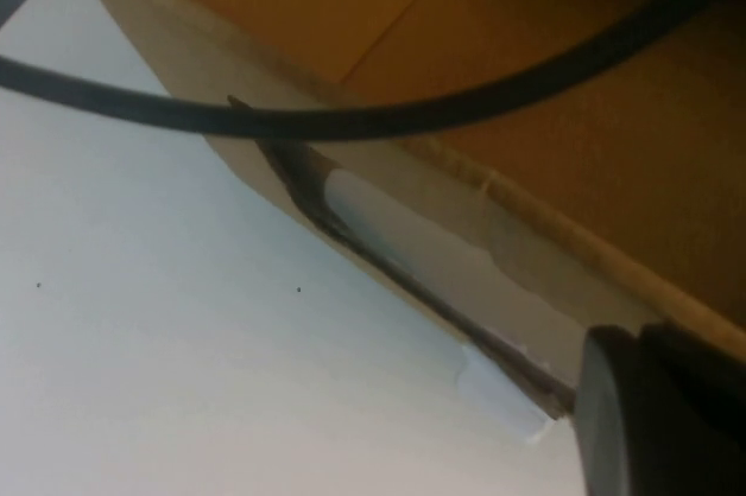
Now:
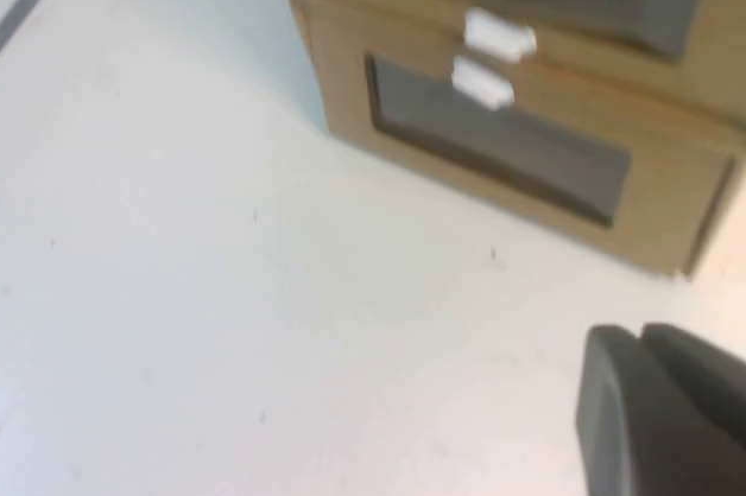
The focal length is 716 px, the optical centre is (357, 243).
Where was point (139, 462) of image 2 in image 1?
out of view
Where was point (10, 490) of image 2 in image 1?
out of view
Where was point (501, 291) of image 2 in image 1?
hidden
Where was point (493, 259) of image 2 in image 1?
hidden
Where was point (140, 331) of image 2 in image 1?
[142, 421]
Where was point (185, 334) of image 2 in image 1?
[199, 435]
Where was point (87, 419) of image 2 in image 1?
out of view
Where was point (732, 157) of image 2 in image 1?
out of view
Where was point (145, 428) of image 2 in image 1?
out of view
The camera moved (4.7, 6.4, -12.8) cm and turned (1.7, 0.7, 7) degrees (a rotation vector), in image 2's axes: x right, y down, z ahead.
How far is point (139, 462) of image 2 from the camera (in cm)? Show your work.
In image 1: out of view, so can't triangulate
Depth ~ 48.7 cm
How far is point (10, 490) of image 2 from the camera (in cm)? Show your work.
In image 1: out of view, so can't triangulate
Depth ~ 49.7 cm
